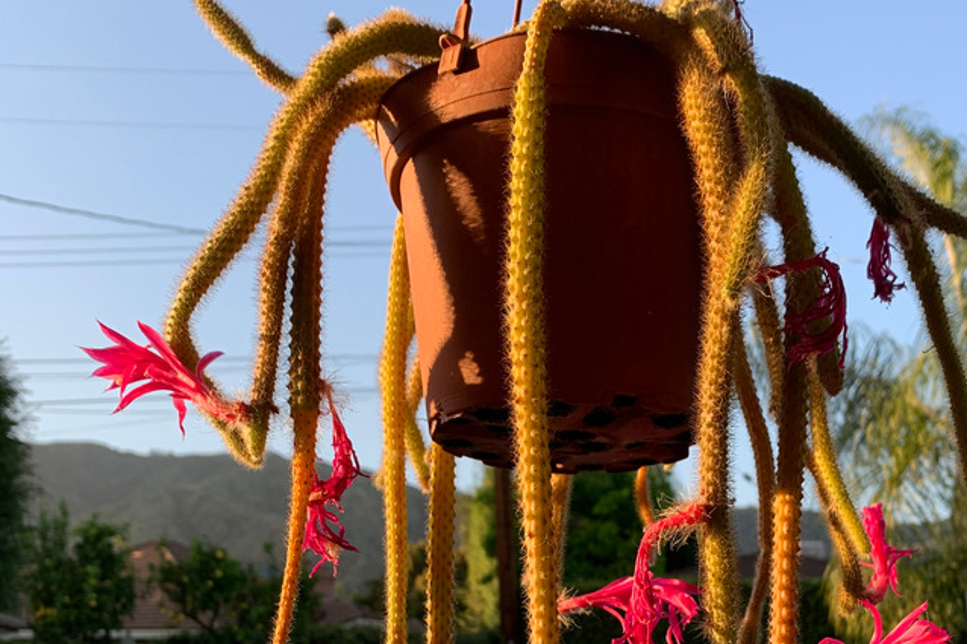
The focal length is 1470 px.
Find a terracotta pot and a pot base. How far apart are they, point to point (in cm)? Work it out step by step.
Terracotta pot: at (584, 249), depth ~ 60.3 cm
Pot base: at (573, 437), depth ~ 64.3 cm
Gap across the image ~ 8.1 cm
Depth gap = 64.3 - 60.3 = 4.0 cm
Distance = sqrt(gap across the image**2 + depth gap**2) = sqrt(8.1**2 + 4.0**2) = 9.0 cm
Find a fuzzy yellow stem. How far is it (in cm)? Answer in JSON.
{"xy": [285, 223], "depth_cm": 58.8}
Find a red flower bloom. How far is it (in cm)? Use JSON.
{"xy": [329, 496], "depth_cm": 60.1}
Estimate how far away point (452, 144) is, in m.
0.62
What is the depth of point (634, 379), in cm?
60.5
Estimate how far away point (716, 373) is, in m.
0.51
